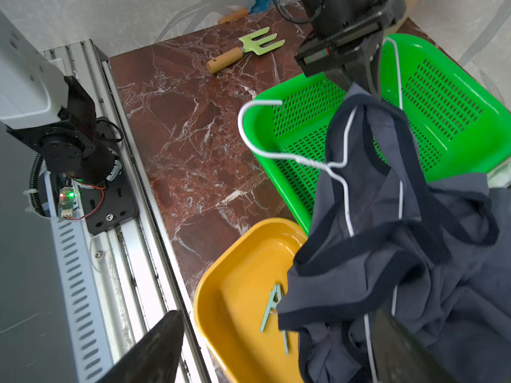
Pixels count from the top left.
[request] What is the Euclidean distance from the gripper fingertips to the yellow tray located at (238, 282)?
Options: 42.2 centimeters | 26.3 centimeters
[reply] 26.3 centimeters
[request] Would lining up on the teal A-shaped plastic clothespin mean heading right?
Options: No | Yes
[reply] No
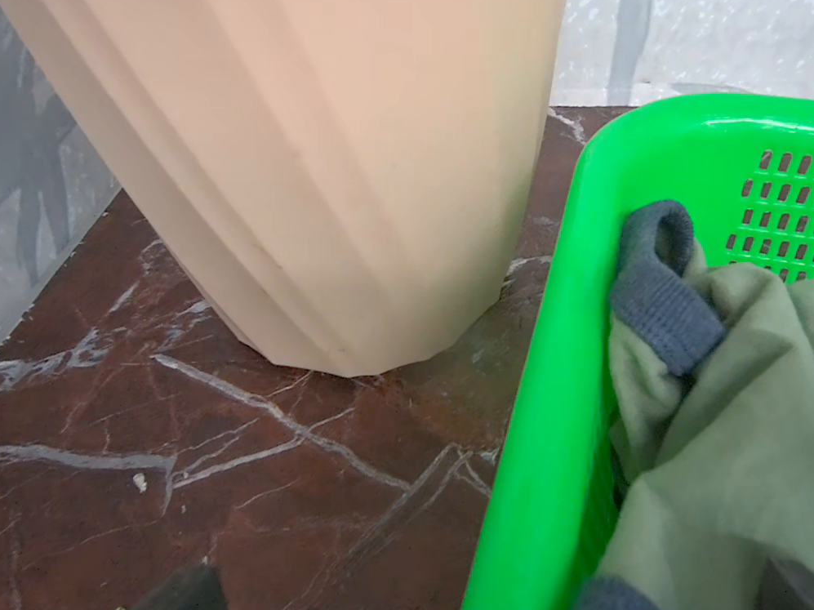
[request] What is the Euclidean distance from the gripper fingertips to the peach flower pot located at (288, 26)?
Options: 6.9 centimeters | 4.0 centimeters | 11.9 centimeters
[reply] 11.9 centimeters
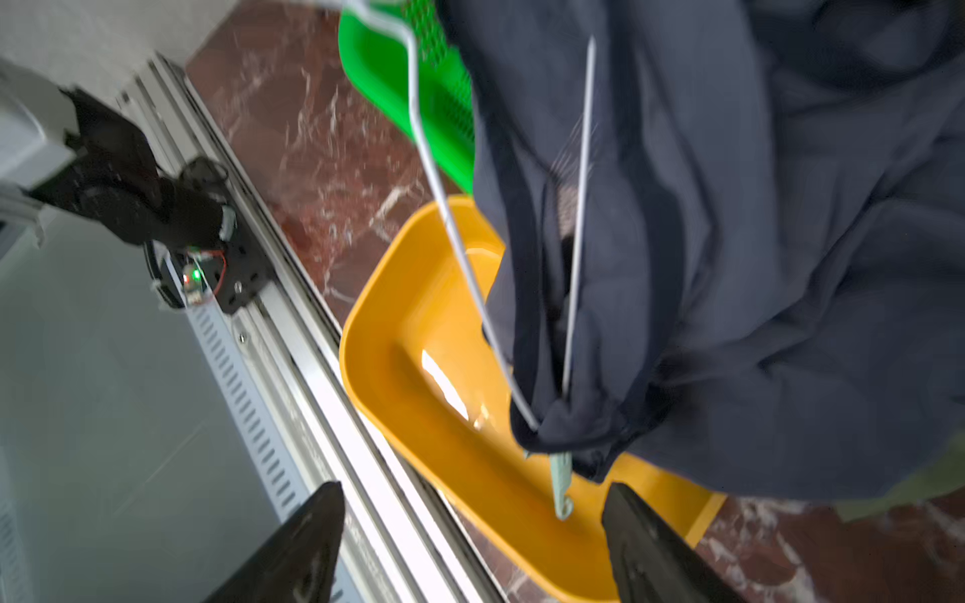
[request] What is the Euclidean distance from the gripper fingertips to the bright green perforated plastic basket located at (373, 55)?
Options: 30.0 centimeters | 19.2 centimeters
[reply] 30.0 centimeters
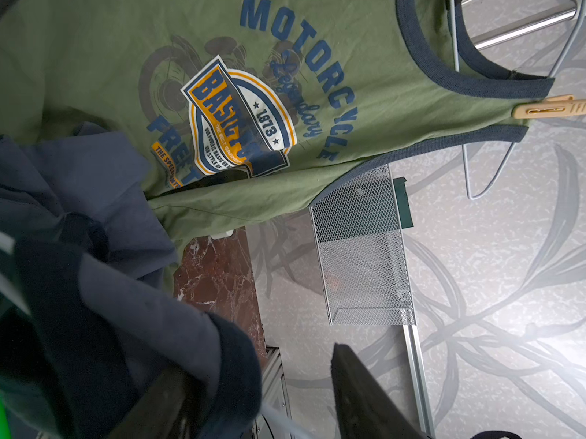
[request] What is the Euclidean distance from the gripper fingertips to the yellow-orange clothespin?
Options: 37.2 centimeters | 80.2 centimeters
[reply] 37.2 centimeters
